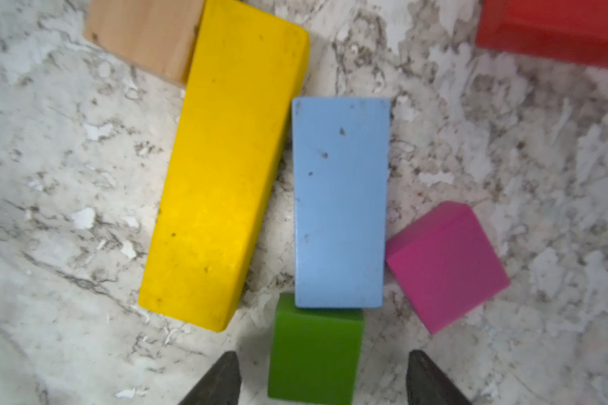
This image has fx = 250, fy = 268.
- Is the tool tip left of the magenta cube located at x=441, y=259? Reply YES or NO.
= YES
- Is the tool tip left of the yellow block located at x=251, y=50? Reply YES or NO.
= NO
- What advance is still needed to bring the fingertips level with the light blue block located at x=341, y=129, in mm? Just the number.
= 16
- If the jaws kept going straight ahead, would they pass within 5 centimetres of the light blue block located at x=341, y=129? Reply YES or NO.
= NO
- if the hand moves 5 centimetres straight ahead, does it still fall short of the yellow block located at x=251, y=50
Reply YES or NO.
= NO
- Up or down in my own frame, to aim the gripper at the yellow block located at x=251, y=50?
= up
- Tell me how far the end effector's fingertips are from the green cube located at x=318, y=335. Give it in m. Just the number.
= 0.021
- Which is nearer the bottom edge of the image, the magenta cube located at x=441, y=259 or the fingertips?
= the fingertips
